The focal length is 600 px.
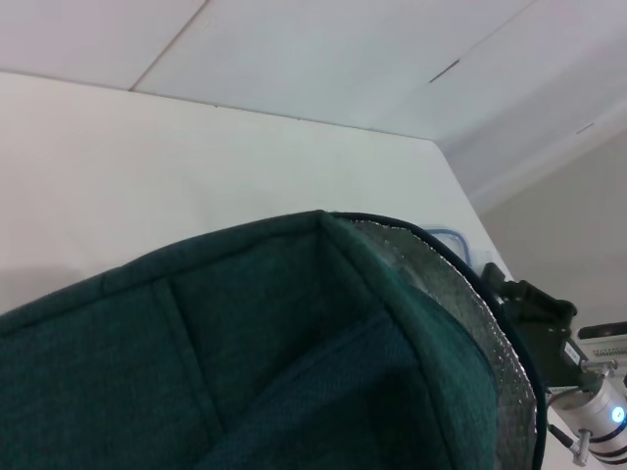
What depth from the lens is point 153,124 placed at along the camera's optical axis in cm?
50.9

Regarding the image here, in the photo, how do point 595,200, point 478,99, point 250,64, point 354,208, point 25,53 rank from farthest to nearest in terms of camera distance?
point 595,200, point 478,99, point 354,208, point 250,64, point 25,53

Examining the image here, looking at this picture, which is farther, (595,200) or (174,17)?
(595,200)

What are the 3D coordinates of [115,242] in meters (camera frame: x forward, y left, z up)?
(0.420, 0.135, -0.003)

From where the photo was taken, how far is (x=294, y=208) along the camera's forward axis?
604 millimetres

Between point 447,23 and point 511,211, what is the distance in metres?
1.120

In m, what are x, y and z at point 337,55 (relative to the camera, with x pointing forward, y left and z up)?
(0.588, -0.029, 0.180)

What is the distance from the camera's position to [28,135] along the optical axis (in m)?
0.411

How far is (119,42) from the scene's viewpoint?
0.443 metres

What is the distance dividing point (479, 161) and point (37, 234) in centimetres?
97.9

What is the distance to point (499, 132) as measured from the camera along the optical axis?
1.067m

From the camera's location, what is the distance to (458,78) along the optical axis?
76.7 cm

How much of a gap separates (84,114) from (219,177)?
0.128 m

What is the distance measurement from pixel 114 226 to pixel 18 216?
0.217ft

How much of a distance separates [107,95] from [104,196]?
101 mm

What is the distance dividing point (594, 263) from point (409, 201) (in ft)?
3.172

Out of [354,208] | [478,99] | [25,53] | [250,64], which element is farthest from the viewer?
[478,99]

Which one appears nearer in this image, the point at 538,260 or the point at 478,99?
the point at 478,99

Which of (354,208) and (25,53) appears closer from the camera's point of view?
(25,53)

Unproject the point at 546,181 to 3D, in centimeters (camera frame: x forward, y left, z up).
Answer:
(158.6, -62.9, 14.9)

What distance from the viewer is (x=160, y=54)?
0.476 m

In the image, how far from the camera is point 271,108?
0.640m

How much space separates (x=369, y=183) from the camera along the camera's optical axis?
0.753 m
